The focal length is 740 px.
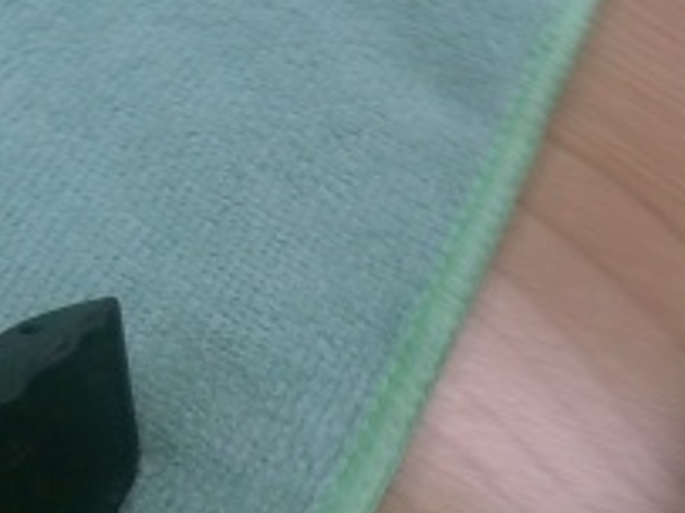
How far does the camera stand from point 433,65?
125 mm

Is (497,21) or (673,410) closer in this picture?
(673,410)

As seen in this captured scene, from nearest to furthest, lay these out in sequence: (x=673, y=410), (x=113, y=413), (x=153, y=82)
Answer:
(x=113, y=413) → (x=673, y=410) → (x=153, y=82)

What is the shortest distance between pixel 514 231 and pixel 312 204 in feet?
0.104

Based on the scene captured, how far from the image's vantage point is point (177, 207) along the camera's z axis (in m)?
0.115

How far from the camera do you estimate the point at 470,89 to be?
0.124m

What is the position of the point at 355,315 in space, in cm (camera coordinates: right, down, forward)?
(0.2, 0.9, 10.8)

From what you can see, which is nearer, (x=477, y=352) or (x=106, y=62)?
(x=477, y=352)

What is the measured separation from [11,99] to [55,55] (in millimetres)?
10

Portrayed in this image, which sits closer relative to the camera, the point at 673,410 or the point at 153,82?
the point at 673,410

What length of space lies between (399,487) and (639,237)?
54mm

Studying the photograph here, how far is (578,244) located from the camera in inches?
4.41

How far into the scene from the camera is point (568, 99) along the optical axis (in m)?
0.123

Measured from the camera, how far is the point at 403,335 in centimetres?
10.6

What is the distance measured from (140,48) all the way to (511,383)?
0.081m

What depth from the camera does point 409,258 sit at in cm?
11.1

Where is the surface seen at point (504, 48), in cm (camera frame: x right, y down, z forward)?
(2.9, -3.6, 12.7)

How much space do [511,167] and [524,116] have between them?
0.010 meters

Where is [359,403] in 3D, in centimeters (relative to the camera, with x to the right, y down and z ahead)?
(0.3, 2.1, 10.3)

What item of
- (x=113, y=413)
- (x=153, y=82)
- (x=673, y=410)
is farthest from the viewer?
(x=153, y=82)

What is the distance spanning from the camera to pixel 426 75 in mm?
125

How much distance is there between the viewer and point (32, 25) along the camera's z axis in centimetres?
12.9

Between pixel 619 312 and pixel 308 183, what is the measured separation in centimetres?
5.2
